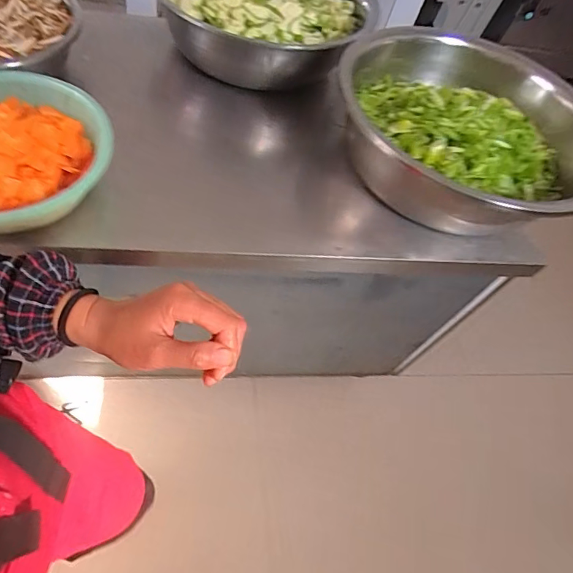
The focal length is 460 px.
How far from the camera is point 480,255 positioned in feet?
3.196

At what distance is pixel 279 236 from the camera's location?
894 mm

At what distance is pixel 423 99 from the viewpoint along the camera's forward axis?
0.951m

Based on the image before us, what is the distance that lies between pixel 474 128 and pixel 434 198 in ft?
0.519

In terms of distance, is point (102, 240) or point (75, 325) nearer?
point (75, 325)

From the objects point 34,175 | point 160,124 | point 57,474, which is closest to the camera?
point 57,474

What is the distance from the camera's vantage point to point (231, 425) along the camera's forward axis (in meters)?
1.532

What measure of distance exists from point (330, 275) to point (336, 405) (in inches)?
32.22

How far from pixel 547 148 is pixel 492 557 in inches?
48.73

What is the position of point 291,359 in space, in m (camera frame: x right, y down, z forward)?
(0.006, 0.198, 1.311)

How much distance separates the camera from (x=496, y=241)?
98.1cm

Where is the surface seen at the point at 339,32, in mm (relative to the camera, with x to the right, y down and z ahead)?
(132, -641, 1117)

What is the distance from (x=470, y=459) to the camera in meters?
1.676

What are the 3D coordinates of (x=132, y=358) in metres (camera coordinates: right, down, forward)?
(-0.115, 0.052, 0.331)

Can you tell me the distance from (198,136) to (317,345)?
2.046 ft

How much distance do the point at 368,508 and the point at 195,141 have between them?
1.241 meters

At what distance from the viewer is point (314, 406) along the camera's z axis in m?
1.608

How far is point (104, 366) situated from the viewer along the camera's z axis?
1209mm

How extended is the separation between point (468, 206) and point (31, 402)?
80.5cm

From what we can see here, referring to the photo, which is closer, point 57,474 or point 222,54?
point 57,474

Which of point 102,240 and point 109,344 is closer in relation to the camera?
point 109,344

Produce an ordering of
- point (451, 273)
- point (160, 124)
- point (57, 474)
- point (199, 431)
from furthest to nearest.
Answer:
point (199, 431), point (160, 124), point (451, 273), point (57, 474)

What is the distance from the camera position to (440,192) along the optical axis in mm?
910
